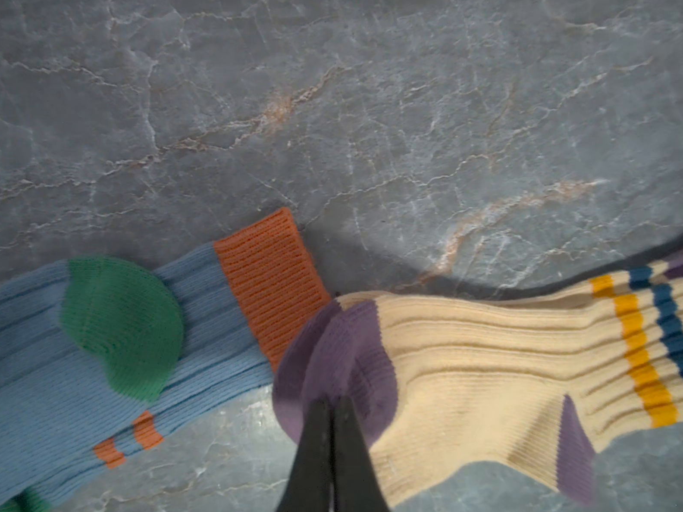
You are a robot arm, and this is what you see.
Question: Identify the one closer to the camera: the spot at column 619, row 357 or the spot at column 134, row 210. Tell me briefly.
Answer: The spot at column 134, row 210 is nearer.

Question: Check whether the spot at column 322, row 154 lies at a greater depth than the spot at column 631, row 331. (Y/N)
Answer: N

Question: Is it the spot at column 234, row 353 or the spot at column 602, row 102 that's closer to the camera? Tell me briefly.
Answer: Closer: the spot at column 234, row 353

